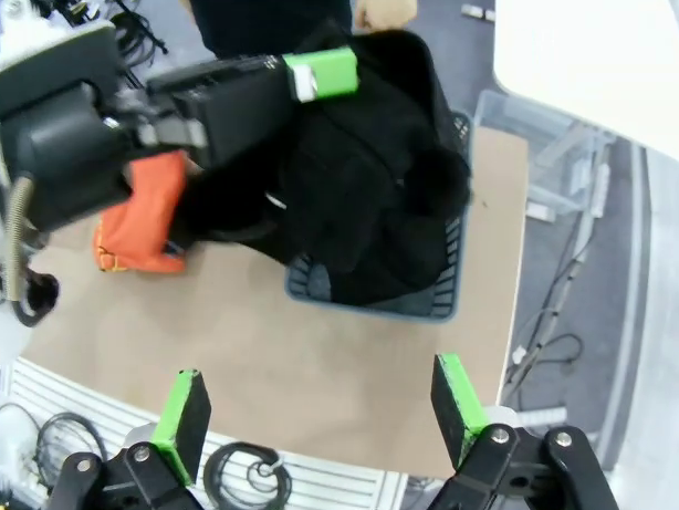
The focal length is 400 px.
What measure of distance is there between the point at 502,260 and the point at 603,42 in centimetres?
63.2

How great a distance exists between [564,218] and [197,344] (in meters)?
1.536

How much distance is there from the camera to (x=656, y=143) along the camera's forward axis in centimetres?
64.8

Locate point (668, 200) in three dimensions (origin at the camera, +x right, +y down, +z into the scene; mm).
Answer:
(1437, -252, 1323)

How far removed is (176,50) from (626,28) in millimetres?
1932

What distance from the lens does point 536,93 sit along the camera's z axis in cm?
67.7

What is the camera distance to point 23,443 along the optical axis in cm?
66.9

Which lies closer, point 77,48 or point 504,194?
point 77,48

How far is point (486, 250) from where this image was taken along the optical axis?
2.041ft

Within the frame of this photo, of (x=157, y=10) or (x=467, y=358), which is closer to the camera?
(x=467, y=358)

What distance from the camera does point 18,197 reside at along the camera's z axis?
0.415ft

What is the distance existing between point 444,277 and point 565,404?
49.87 inches

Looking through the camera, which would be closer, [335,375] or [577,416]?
[335,375]

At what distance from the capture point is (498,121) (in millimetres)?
1543

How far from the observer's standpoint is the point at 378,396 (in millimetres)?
593

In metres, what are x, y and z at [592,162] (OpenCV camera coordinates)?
(1.103, -0.415, 1.487)

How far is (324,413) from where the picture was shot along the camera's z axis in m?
0.593
